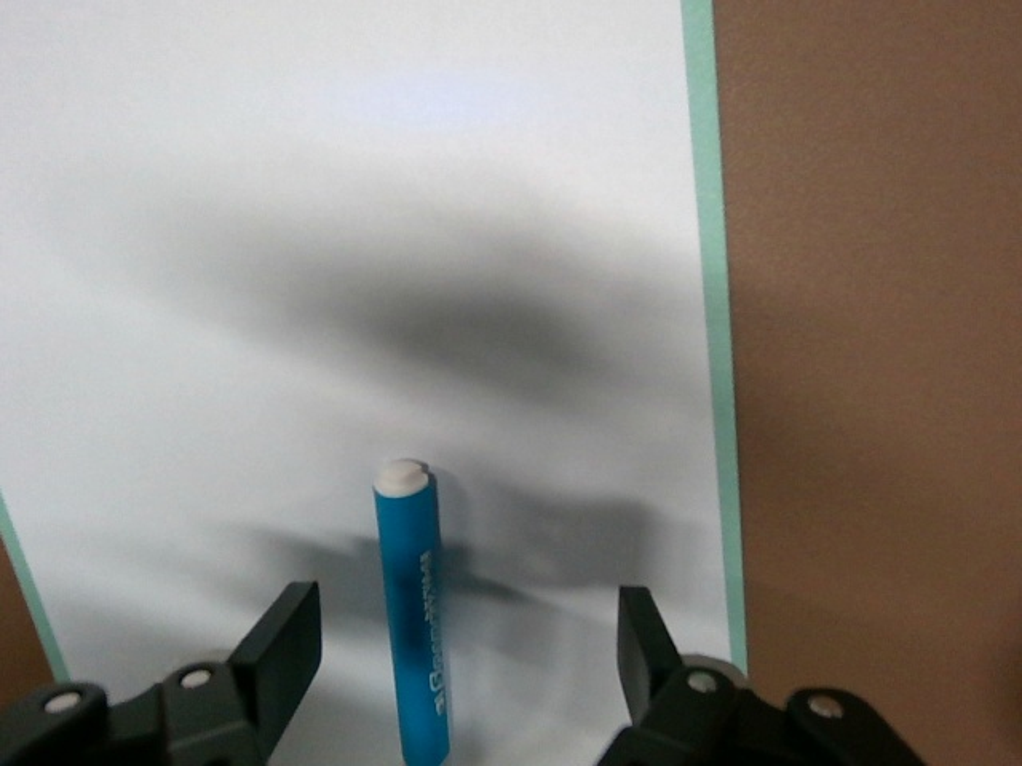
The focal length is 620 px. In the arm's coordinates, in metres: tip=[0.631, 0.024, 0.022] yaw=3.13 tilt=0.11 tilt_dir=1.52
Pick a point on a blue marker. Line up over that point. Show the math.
Blue marker: pixel (414, 623)
Going straight down, the gripper lands at: (478, 563)
Error right in the picture ≈ -0.019 m
Error up in the picture ≈ -0.012 m
Picture right, in the arm's axes = (cos(yaw), sin(yaw)) = (cos(3.13), sin(3.13)) = (-1.000, 0.012)
Picture up, in the arm's axes = (-sin(yaw), cos(yaw)) = (-0.012, -1.000)
Move = error right · picture right + error up · picture up = -0.019 · (-1.000, 0.012) + (-0.012) · (-0.012, -1.000) = (0.019, 0.012) m
Target = tip + move = (0.631, 0.024) + (0.019, 0.012) = (0.650, 0.036) m
Distance to move = √(0.019² + 0.012²) = 0.022 m
Already lined up (within 0.02 m)? 0.022 ≥ 0.02, so no
